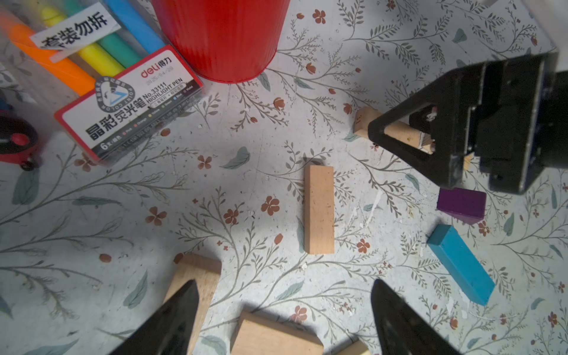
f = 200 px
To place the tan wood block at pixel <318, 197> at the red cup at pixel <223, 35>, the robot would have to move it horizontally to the left in the image.
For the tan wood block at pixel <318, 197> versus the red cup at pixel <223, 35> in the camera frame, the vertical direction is down.
